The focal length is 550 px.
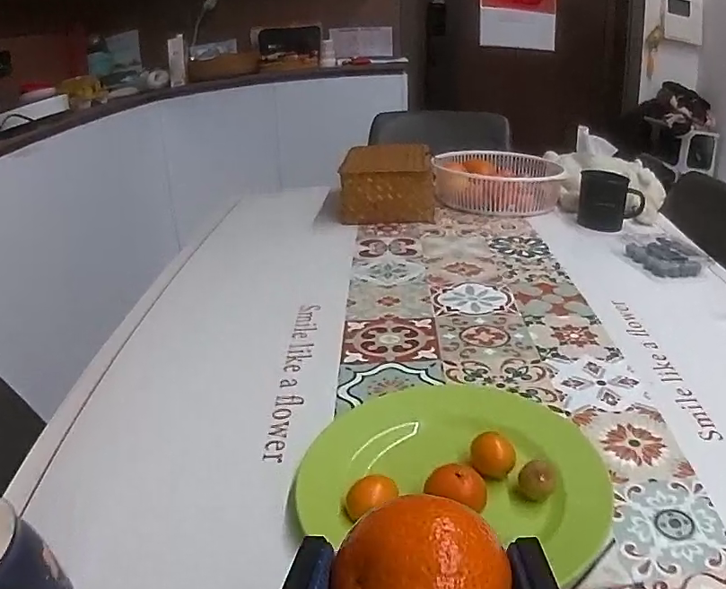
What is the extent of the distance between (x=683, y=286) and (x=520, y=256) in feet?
0.792

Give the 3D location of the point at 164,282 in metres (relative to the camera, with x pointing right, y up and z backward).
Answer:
(-0.288, 0.026, -0.773)

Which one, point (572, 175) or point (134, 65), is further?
point (134, 65)

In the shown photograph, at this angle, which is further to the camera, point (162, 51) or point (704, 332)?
point (162, 51)

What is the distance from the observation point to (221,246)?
2.939ft

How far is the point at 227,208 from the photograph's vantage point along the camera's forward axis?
1.114 meters

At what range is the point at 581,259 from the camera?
0.767 m

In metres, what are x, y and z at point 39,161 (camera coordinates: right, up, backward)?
(-0.788, 0.364, -1.168)

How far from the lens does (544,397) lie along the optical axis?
468 millimetres

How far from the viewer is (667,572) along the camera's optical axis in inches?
11.16

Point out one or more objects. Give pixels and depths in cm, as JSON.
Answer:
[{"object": "black mug", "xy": [606, 198], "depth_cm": 87.2}, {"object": "small brownish-green fruit", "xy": [538, 478], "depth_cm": 34.1}, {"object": "green plate", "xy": [408, 436], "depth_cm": 41.8}, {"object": "wicker box", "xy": [386, 185], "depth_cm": 90.9}]

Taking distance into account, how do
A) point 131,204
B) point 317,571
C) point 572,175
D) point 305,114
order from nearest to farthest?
point 317,571
point 572,175
point 131,204
point 305,114

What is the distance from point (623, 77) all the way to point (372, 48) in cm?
104.9

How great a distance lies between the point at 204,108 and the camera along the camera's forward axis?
6.195 ft

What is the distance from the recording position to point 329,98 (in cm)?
188.2

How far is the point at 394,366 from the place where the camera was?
52.8 cm

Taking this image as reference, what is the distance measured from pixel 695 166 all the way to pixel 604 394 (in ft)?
6.234

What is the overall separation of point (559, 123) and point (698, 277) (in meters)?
1.797
